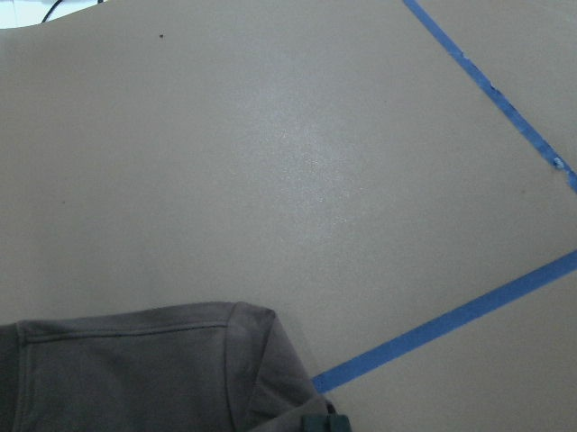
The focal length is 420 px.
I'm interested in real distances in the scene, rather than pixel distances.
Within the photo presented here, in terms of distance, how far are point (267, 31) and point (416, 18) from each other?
5.16 inches

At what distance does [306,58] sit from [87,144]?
0.626 ft

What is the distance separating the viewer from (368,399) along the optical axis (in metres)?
0.227

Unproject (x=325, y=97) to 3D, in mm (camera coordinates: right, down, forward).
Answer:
(29, -93, 331)

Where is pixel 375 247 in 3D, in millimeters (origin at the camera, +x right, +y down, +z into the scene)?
(55, 21, 268)

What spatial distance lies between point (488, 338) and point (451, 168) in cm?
11.6

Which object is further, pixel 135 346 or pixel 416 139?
pixel 416 139

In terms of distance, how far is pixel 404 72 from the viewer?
1.104 ft

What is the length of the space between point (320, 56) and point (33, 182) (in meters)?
0.248

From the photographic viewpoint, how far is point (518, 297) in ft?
0.808

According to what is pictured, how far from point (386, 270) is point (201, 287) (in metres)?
0.117

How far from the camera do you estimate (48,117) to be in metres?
0.345

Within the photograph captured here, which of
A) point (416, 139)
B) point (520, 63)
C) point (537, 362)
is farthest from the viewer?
point (520, 63)

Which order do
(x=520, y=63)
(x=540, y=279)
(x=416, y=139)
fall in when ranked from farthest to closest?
(x=520, y=63) → (x=416, y=139) → (x=540, y=279)

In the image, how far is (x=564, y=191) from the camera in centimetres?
27.6

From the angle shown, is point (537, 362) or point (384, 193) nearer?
point (537, 362)

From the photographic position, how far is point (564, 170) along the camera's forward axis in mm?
283

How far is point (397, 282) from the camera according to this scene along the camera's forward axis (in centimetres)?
25.7

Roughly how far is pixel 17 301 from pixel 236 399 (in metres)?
0.159

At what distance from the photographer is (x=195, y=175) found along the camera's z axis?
30.6cm

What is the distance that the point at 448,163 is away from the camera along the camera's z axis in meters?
0.293

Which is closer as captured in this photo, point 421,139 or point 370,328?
point 370,328

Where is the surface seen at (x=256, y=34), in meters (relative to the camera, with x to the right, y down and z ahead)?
(-0.030, -0.161, 0.371)
